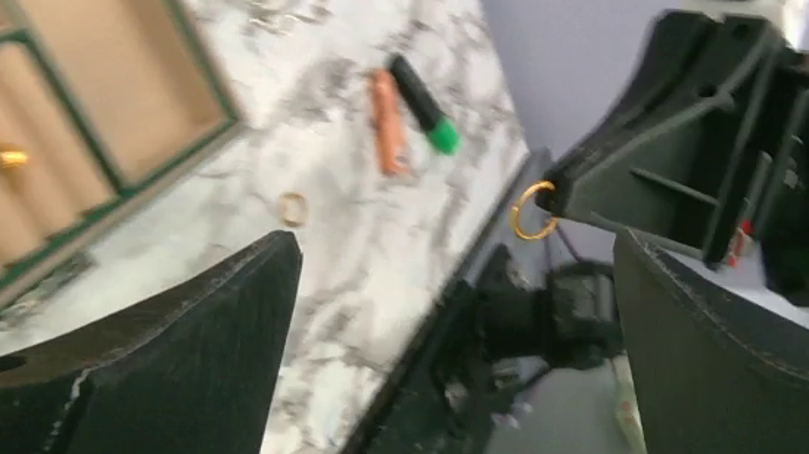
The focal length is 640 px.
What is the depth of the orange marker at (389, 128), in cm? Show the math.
True size ~ 8.5 cm
Opposite edges: (384, 70), (394, 174)
Size in the image = sqrt((394 - 384)**2 + (174 - 70)**2) = 104 px
Depth = focal length * true size / size in the image = 640 * 8.5 / 104 = 52.3 cm
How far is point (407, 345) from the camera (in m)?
0.496
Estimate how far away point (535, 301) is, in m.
0.576
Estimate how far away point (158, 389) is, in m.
0.082
